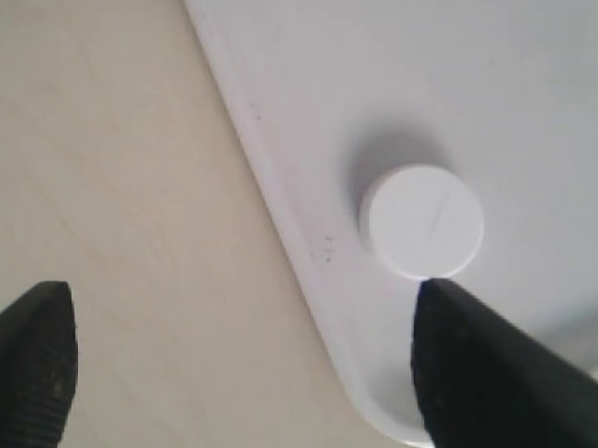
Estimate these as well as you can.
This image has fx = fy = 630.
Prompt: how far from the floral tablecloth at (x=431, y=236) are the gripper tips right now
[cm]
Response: I don't see any floral tablecloth in this image.

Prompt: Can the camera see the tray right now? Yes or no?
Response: Yes.

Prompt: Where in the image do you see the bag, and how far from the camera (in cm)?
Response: I don't see any bag in this image.

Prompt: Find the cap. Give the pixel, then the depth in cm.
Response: (x=422, y=224), 20.8 cm

